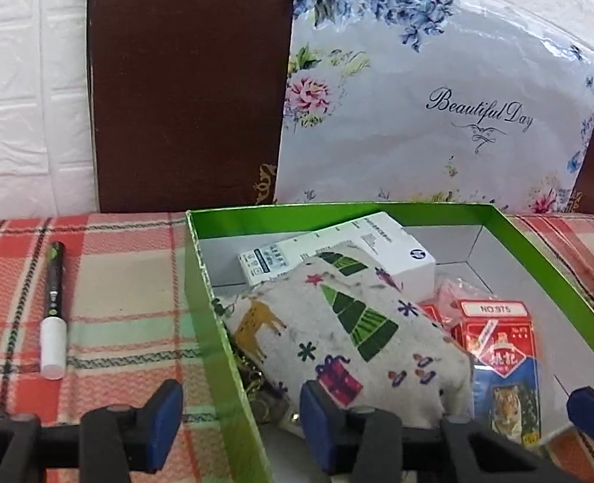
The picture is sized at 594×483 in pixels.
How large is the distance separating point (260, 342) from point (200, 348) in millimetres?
81

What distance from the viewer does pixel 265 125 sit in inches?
15.19

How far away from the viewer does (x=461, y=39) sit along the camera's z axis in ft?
1.279

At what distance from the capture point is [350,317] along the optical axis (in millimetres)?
201

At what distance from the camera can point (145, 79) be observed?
33.4 cm

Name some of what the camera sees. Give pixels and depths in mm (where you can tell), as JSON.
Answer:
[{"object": "brown board", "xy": [187, 74], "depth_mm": 341}, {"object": "white Christmas-print cloth pouch", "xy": [343, 332], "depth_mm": 197}, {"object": "white carton", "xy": [372, 250]}, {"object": "white-capped marker", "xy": [53, 315], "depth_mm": 248}, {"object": "green box", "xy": [561, 296], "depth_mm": 301}, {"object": "floral bag", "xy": [431, 97], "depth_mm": 417}]

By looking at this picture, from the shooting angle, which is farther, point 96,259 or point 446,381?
point 96,259

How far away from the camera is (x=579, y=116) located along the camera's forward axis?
494 millimetres

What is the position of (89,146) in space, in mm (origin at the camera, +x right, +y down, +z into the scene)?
(-187, -91, 364)

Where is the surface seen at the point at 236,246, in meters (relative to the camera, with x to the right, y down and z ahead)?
(-0.041, 0.003, 0.296)

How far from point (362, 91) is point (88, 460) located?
385mm

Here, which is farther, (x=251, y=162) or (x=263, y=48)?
(x=251, y=162)

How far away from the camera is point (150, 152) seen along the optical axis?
1.217ft

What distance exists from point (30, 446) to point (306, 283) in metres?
0.157

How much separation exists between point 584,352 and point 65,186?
473 mm

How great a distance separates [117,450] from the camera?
7.3cm

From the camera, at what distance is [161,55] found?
32.6 centimetres

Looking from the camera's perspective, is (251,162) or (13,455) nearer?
(13,455)
